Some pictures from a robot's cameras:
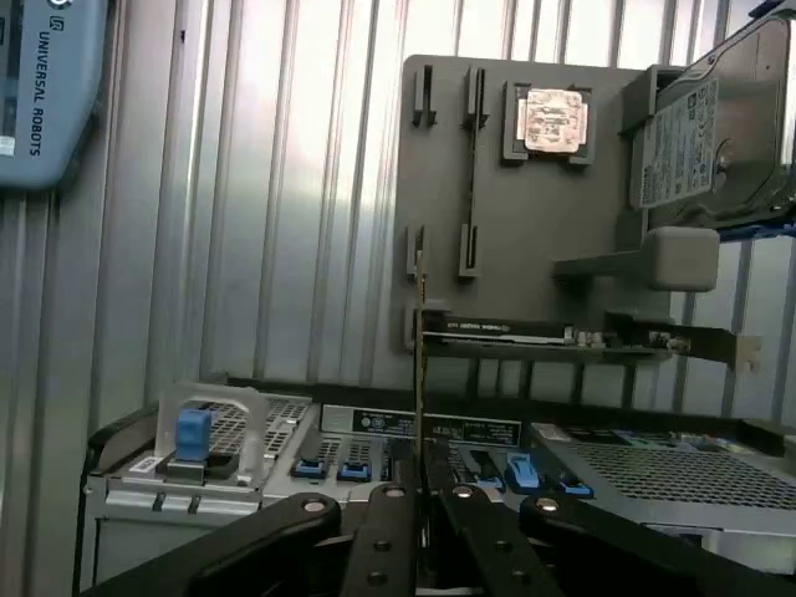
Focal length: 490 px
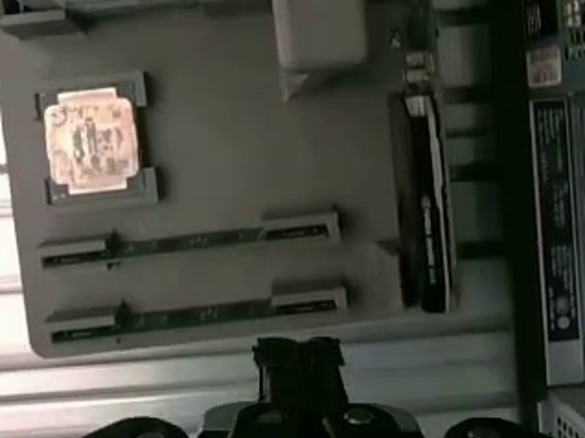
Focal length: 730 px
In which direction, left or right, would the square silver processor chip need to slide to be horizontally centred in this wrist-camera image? right
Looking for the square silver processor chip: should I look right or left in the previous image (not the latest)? right
